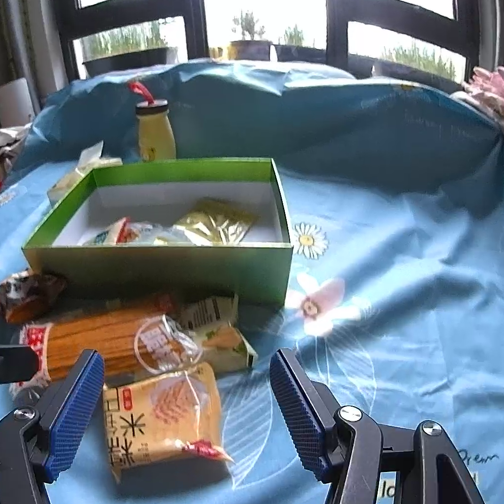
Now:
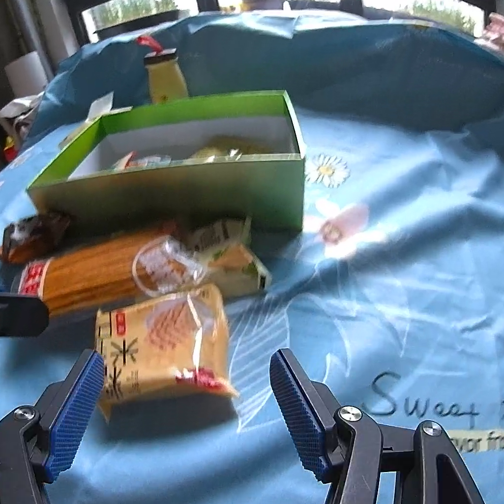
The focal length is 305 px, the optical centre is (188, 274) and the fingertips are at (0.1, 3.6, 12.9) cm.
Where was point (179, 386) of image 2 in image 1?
[183, 455]
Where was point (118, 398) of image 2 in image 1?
[130, 464]
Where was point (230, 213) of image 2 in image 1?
[220, 291]
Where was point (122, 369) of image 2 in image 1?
[132, 441]
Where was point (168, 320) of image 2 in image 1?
[170, 397]
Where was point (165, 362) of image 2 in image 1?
[170, 435]
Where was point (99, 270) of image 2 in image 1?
[102, 344]
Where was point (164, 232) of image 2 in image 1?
[161, 310]
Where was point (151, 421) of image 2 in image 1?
[157, 481]
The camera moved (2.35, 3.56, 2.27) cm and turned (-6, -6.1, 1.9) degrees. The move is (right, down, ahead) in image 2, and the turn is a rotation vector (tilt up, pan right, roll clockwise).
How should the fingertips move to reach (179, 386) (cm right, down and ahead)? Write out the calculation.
Match in image 1: (183, 455)
Lens distortion: noticeable, but triangulation still works here
Corrected for the turn = (183, 455) rotated by (6, 6.1, -1.9) degrees = (220, 414)
Shift in x = 220 - 179 = 41 px
Pixels from centre = 220 - 188 = 32 px
Depth = (focal length × move right - pixels from centre × move ahead) / shift = (305 × 2.35 - 32 × 2.27) / 41 = (716.75 - 72.64) / 41 = 644.11 / 41 = 15.7 cm
Right of the camera ≈ -0.5 cm
Down from the camera ≈ 6.0 cm
From the fingertips = (right, down, depth) - fingertips = (-0.5, 6.0, 15.7) - (0.1, 3.6, 12.9) = (-0.6, 2.4, 2.8) cm
Would closing now pinch that exact spot? no
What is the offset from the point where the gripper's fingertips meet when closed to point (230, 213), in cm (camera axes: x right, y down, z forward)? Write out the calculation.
Match in image 1: (220, 291)
Lens distortion: small
Corrected for the turn = (220, 291) rotated by (6, 6.1, -1.9) degrees = (253, 257)
Shift in y = 257 - 213 = 44 px
Pixels from centre = 257 - 274 = -17 px
Depth = (focal length × move down - pixels from centre × move ahead) / shift = (305 × 3.56 - (-17) × 2.27) / 44 = (1085.8 - (-38.59)) / 44 = 1124.39 / 44 = 25.6 cm
Right of the camera ≈ 3.7 cm
Down from the camera ≈ -5.3 cm
From the fingertips = (right, down, depth) - fingertips = (3.7, -5.3, 25.6) - (0.1, 3.6, 12.9) = (3.6, -8.9, 12.7) cm
Would closing now pinch that exact spot? no
